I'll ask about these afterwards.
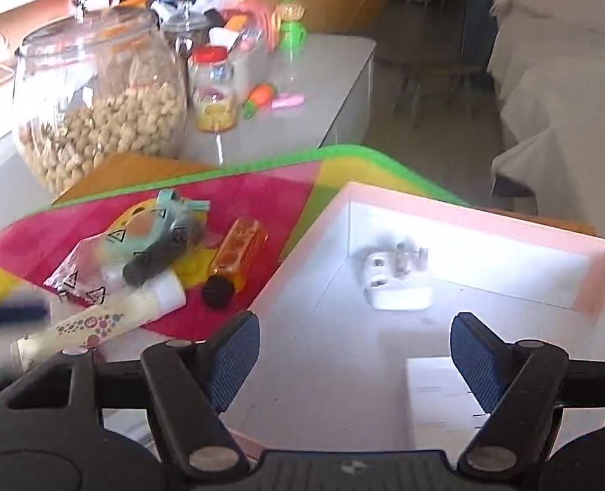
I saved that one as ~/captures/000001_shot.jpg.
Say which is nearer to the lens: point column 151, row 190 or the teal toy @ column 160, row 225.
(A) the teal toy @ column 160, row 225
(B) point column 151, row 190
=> (A) the teal toy @ column 160, row 225
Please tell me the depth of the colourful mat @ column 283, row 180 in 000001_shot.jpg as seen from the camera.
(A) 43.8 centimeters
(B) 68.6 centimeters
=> (A) 43.8 centimeters
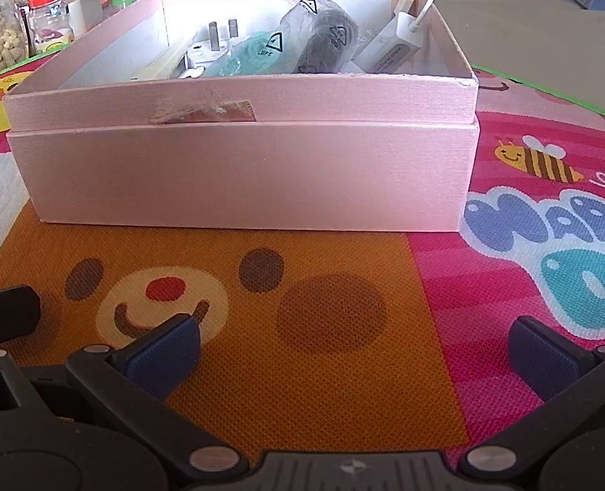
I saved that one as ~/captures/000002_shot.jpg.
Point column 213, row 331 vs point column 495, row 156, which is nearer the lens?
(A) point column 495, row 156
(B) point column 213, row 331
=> (B) point column 213, row 331
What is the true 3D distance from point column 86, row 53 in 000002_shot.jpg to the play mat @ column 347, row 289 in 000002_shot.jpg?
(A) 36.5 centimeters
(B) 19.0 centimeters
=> (B) 19.0 centimeters
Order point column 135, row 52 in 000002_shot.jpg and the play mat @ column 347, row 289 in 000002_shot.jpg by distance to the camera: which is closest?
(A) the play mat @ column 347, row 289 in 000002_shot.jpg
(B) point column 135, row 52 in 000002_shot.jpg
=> (A) the play mat @ column 347, row 289 in 000002_shot.jpg
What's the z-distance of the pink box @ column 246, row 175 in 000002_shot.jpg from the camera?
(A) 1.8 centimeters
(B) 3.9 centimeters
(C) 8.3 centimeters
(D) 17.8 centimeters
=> (D) 17.8 centimeters
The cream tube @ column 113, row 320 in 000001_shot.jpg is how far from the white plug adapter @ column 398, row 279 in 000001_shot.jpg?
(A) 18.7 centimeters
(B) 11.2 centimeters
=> (A) 18.7 centimeters
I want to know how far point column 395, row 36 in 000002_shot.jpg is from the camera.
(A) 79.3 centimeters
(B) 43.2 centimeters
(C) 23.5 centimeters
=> (C) 23.5 centimeters
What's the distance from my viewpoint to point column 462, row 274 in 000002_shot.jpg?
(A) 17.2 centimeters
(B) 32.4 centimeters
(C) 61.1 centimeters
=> (A) 17.2 centimeters
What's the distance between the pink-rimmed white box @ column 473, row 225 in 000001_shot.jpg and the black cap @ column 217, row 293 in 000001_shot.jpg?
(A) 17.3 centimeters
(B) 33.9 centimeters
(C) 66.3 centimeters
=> (A) 17.3 centimeters
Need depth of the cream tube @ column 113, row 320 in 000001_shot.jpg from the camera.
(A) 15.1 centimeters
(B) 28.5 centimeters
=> (B) 28.5 centimeters
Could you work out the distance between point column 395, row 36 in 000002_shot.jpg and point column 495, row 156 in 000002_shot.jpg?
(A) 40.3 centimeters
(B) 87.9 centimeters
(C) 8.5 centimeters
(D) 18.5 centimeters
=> (C) 8.5 centimeters
